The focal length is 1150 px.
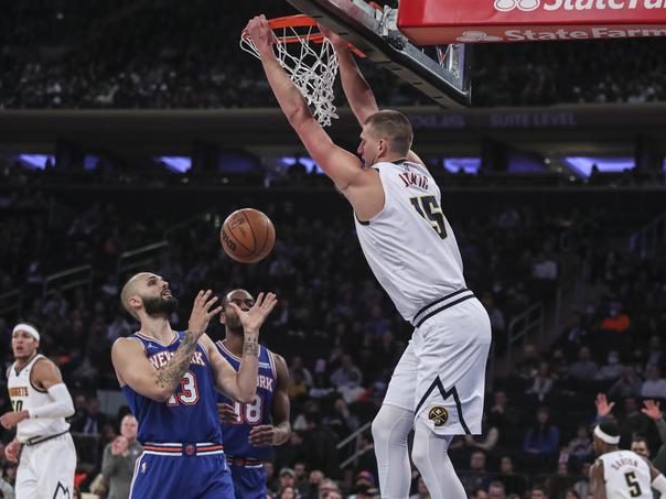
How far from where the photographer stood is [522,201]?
30.8 meters

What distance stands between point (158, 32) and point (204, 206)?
640 cm

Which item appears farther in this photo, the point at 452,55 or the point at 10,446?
the point at 10,446

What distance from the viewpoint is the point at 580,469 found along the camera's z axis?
52.3ft

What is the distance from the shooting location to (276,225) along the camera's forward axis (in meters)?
29.7

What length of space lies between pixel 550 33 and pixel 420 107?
2314cm

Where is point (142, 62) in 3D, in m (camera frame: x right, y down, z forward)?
(-5.71, -5.62, 34.36)

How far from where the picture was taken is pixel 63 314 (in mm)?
25541

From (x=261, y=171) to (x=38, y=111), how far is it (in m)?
7.06

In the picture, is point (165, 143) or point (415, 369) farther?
point (165, 143)

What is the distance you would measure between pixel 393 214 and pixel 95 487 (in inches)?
384

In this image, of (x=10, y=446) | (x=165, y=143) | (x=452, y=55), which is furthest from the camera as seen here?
(x=165, y=143)

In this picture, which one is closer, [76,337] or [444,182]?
[76,337]

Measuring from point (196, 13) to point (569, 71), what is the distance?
1245 centimetres

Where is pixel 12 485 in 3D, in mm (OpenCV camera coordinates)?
(-4404, 3244, 15719)

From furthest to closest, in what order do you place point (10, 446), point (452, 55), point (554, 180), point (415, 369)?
point (554, 180) → point (10, 446) → point (452, 55) → point (415, 369)

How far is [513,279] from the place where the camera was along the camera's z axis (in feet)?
83.0

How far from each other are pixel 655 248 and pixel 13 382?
20024 millimetres

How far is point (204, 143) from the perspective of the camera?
1377 inches

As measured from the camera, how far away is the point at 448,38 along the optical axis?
23.9 ft

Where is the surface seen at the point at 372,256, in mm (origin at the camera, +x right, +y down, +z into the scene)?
(224, 38, 6578)

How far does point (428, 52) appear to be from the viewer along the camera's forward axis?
25.7 feet

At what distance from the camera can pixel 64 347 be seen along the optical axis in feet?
79.2
